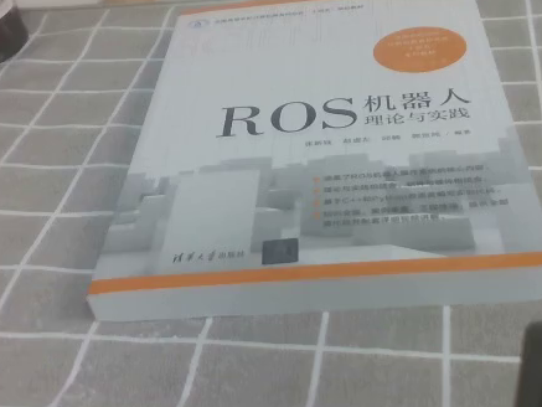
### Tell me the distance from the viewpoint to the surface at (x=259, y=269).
30.2 cm.

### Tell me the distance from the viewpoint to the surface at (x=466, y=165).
33.5 cm.

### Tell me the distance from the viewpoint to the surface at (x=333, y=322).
29.6 cm.

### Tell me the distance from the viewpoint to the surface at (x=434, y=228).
30.6 cm.

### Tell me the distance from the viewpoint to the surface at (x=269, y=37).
45.3 cm.

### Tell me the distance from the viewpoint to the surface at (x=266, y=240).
31.4 cm.

